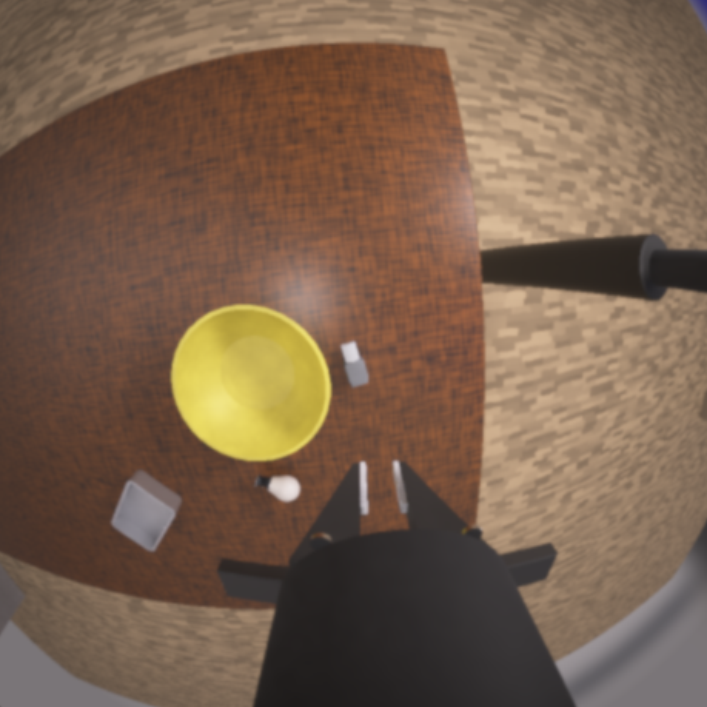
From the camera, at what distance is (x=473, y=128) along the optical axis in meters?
0.825

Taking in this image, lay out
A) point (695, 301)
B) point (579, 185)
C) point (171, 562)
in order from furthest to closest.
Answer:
point (695, 301) → point (579, 185) → point (171, 562)

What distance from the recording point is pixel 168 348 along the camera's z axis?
0.857 feet

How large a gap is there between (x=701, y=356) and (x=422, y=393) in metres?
2.342

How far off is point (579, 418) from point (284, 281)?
138.0 cm

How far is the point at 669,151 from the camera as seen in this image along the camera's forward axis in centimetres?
88.9

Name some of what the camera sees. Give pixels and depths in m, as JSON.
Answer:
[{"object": "bulb", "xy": [279, 485], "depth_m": 0.281}, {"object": "tray", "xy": [145, 510], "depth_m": 0.295}, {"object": "plug", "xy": [355, 365], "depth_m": 0.269}, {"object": "bowl", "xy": [250, 382], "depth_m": 0.272}]

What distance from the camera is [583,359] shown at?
1.063 meters

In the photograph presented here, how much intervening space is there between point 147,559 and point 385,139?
56.5 cm

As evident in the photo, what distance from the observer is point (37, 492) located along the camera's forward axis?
0.919 feet

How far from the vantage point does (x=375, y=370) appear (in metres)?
0.285

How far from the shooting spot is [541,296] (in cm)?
98.1

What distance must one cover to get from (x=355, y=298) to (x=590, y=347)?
4.031ft

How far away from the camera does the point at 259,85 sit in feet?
0.700

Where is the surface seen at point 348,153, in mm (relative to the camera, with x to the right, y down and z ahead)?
(-5, -169, 239)

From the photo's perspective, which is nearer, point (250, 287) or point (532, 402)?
point (250, 287)

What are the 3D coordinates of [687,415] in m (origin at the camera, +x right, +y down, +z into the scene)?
(2.200, 0.461, 1.305)

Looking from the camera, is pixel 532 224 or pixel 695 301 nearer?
pixel 532 224
